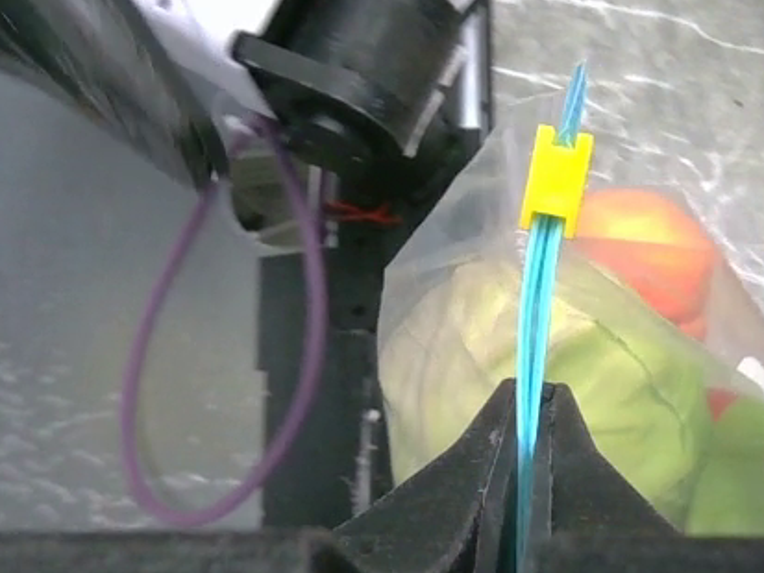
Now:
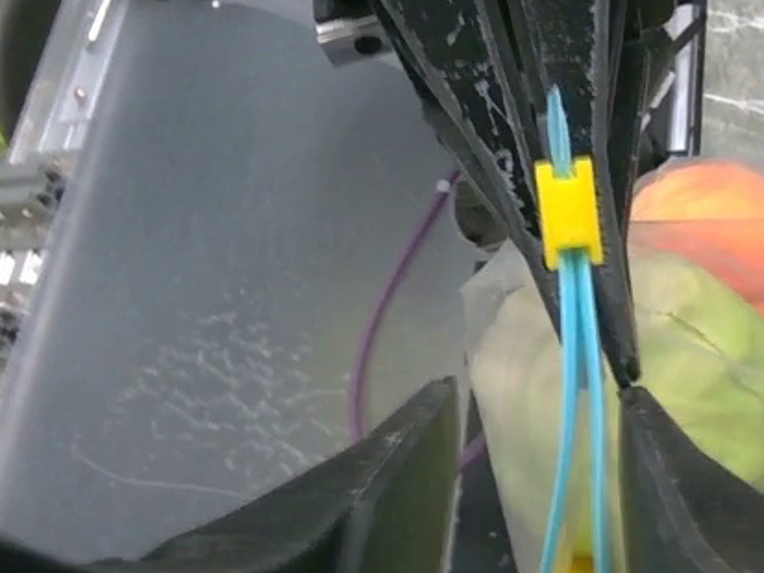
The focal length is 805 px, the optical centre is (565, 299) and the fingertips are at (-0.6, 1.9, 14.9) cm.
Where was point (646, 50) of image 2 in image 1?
[430, 23]
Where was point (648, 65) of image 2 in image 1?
[433, 38]
